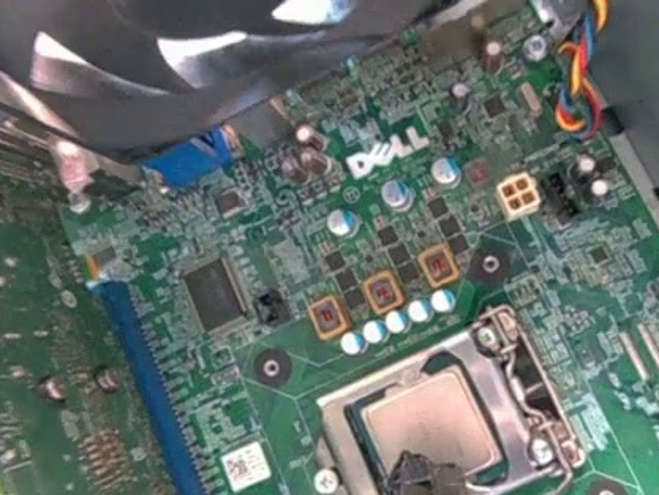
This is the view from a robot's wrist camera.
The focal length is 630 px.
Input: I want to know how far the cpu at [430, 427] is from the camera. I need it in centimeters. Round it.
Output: I'd estimate 18 cm.
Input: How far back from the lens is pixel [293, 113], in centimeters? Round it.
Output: It's roughly 21 cm from the lens.
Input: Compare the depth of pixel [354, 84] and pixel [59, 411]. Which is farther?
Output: It would be pixel [354, 84].
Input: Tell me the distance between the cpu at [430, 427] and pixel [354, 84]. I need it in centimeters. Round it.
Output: I'd say 11 cm.
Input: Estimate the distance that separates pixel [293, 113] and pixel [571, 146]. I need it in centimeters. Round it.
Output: I get 9 cm.
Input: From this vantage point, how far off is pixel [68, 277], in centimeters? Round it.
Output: It's 19 cm away.
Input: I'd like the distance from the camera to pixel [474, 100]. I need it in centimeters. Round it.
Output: Its depth is about 20 cm.
